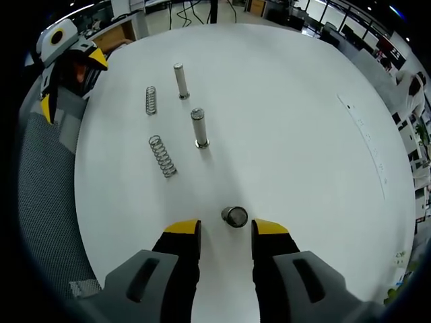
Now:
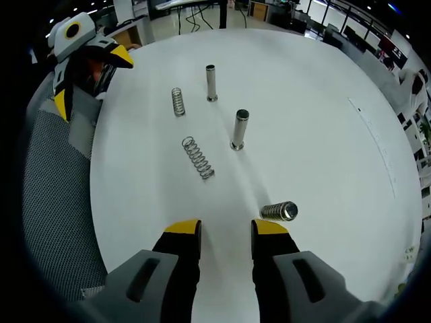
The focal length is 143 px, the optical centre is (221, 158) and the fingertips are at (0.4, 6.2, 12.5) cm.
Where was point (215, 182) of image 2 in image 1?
[181, 180]
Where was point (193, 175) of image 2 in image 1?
[159, 174]
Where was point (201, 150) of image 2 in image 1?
[166, 149]
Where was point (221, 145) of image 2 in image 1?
[189, 144]
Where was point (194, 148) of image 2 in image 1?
[160, 147]
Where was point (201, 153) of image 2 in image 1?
[165, 152]
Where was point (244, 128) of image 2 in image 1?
[204, 126]
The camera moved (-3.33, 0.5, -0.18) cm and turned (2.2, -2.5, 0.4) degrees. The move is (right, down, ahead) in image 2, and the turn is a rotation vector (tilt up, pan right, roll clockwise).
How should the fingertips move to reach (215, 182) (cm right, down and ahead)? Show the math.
Match in image 1: (181, 180)
Lens distortion: too large to triangulate
Depth ≈ 15.3 cm
Right of the camera = (x - centre x) * depth / focal length = (215 - 221) * 15.3 / 143 = -0.6 cm
Down from the camera = (y - centre y) * depth / focal length = (182 - 158) * 15.3 / 143 = 2.6 cm
From the fingertips = (right, down, depth) - fingertips = (-0.6, 2.6, 15.3) - (0.4, 6.2, 12.5) = (-1.0, -3.6, 2.8) cm
Between the fingers? no
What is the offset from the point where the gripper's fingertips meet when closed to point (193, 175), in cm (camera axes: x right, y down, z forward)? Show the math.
Match in image 1: (159, 174)
Lens distortion: too large to triangulate
Depth ≈ 15.6 cm
Right of the camera = (x - centre x) * depth / focal length = (193 - 221) * 15.6 / 143 = -3.1 cm
Down from the camera = (y - centre y) * depth / focal length = (175 - 158) * 15.6 / 143 = 1.9 cm
From the fingertips = (right, down, depth) - fingertips = (-3.1, 1.9, 15.6) - (0.4, 6.2, 12.5) = (-3.5, -4.3, 3.1) cm
Between the fingers? no
